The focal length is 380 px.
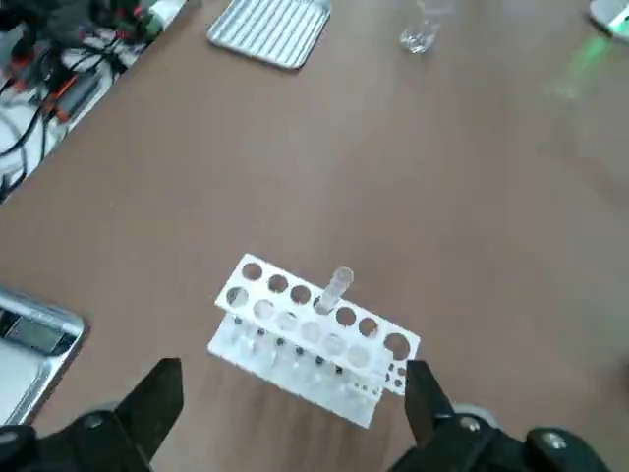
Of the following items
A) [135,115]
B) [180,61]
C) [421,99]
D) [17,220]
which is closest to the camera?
[17,220]

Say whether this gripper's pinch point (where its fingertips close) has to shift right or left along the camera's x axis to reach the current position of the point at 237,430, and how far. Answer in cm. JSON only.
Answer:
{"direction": "left", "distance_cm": 8.3}

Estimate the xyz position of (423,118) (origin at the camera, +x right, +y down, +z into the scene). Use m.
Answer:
(0.211, -0.243, 0.753)

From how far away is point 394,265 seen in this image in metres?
0.582

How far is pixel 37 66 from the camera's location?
62.4 centimetres

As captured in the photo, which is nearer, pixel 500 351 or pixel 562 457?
pixel 562 457

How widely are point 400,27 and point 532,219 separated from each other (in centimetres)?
54.8

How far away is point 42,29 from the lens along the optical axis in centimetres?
64.1

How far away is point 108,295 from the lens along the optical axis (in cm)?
48.8

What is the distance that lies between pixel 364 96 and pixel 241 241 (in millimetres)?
403

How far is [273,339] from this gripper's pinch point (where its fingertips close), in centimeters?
34.2

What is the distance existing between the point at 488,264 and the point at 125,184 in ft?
1.902

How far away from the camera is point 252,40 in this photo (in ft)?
2.528

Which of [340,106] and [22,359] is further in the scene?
[340,106]

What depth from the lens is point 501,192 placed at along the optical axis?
69.3 cm

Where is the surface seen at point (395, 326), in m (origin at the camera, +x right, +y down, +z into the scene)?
(0.089, 0.096, 0.428)

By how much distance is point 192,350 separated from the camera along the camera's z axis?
1.550 ft

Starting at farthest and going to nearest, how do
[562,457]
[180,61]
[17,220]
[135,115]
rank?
[180,61] → [135,115] → [17,220] → [562,457]

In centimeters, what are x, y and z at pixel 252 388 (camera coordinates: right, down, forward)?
(-7.8, 17.9, 46.2)

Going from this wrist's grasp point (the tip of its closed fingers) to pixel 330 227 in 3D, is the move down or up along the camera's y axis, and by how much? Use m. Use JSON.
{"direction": "up", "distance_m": 0.072}

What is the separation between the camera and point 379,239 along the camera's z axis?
23.59 inches

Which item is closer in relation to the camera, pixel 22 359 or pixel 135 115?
pixel 22 359

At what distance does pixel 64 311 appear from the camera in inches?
18.11

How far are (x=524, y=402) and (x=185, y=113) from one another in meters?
0.687

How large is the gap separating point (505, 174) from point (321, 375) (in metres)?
0.518

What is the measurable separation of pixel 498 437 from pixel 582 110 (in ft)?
3.300

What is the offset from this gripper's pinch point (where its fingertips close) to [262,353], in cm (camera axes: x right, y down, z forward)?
(-5.9, 9.0, 32.2)
